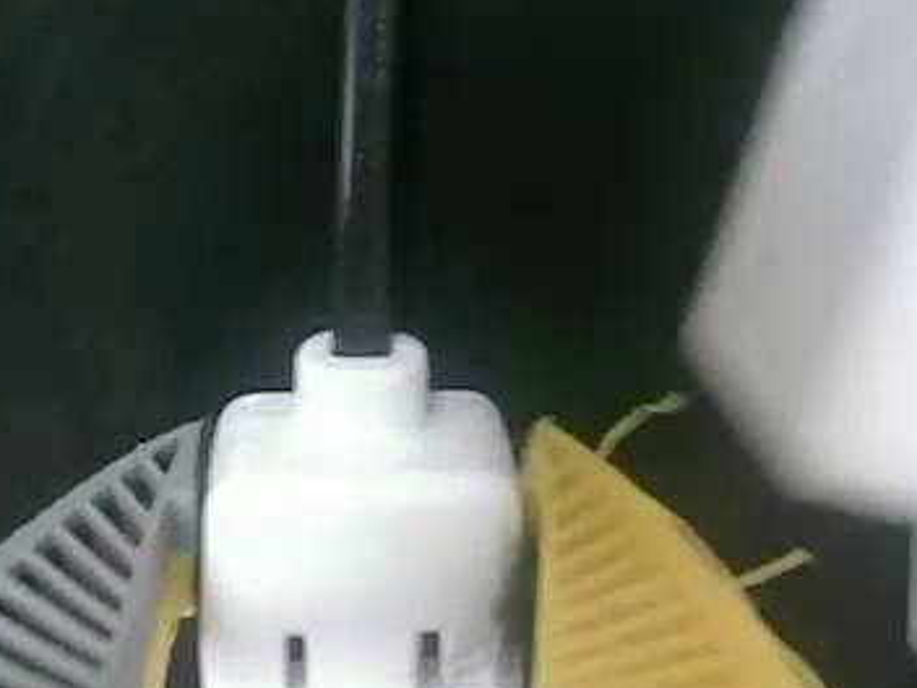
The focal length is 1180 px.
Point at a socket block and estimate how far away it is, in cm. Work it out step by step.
Location: (358, 645)
Endpoints: (201, 612), (506, 612)
Apparent size = 506 - 201 = 305 px
True size ≈ 2.8 cm
Depth = focal length * true size / apparent size = 1180 * 2.8 / 305 = 10.8 cm
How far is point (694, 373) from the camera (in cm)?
12.2
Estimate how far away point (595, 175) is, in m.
0.11
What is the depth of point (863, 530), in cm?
13.1
